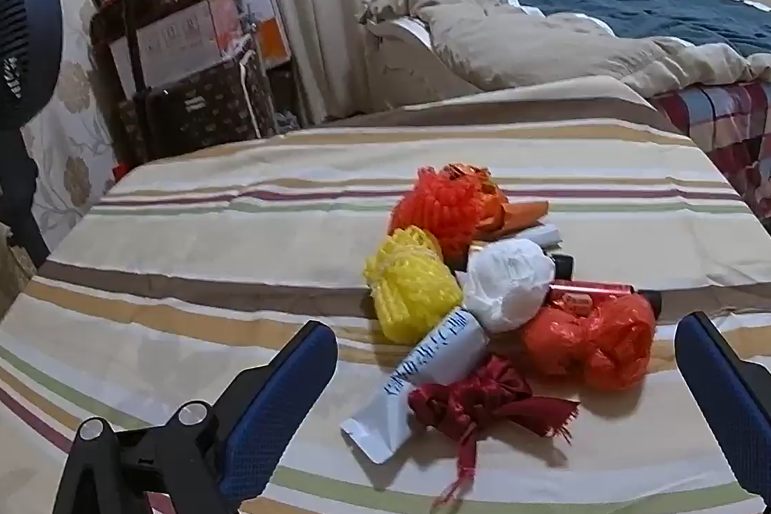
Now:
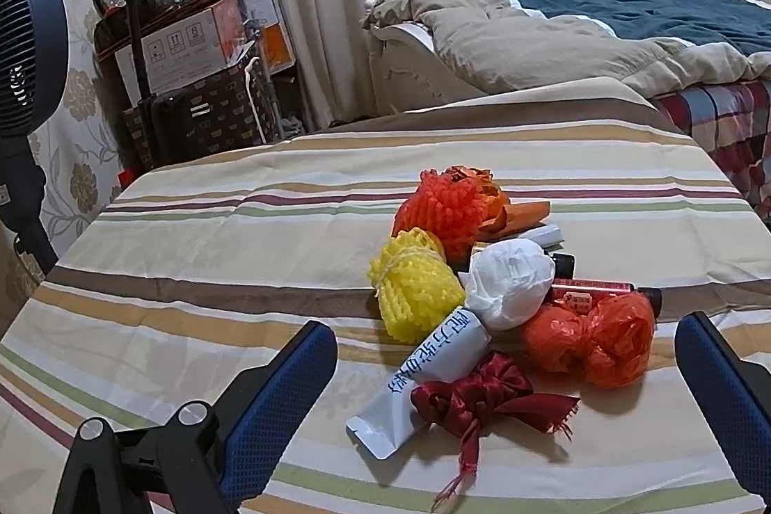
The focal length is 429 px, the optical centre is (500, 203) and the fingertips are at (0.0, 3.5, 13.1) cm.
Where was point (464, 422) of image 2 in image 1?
[461, 425]
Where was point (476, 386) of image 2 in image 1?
[473, 388]
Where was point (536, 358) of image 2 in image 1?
[535, 360]
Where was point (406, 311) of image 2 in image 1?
[402, 312]
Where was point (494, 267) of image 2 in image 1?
[492, 267]
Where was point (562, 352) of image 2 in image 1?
[561, 354]
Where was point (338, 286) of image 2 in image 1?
[333, 285]
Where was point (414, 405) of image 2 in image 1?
[411, 408]
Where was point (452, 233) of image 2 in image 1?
[449, 232]
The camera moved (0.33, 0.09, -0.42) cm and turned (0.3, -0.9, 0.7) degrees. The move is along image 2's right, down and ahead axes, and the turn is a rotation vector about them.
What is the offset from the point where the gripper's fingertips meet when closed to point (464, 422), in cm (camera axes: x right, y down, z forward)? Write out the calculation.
Same point in image 1: (461, 425)
Lens distortion: too large to triangulate
Depth by eye ≈ 18.7 cm
Right of the camera ≈ -1.8 cm
Down from the camera ≈ 10.6 cm
Offset = (right, down, depth) − fingertips = (-1.8, 10.6, 18.7) − (0.0, 3.5, 13.1) = (-1.8, 7.1, 5.6) cm
Between the fingers? no
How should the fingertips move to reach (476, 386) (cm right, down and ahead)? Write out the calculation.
Same point in image 1: (473, 388)
Lens distortion: small
With the camera's turn undone = (473, 388) rotated by (-0.3, 0.9, -0.7) degrees = (482, 391)
Parallax in x = 482 − 476 = 6 px, too small to triangulate
Depth by eye ≈ 19.8 cm
Right of the camera ≈ -1.2 cm
Down from the camera ≈ 9.1 cm
Offset = (right, down, depth) − fingertips = (-1.2, 9.1, 19.8) − (0.0, 3.5, 13.1) = (-1.2, 5.6, 6.7) cm
Between the fingers? no
